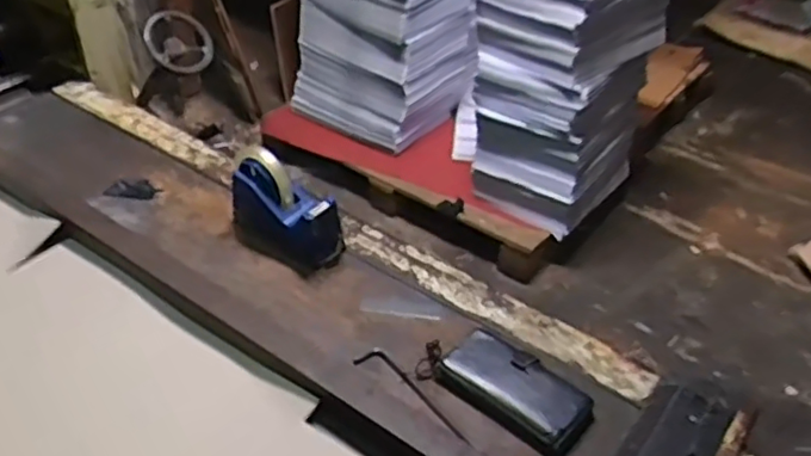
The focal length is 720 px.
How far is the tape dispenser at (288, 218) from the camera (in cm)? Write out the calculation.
Edges: (232, 176), (339, 258)
Real size ≈ 17.4 cm
Size in the image = √((339 - 232)² + (258 - 176)²) = 135 px
Distance from the camera = focal length × real size / size in the image = 720 × 17.4 / 135 = 92.8 cm
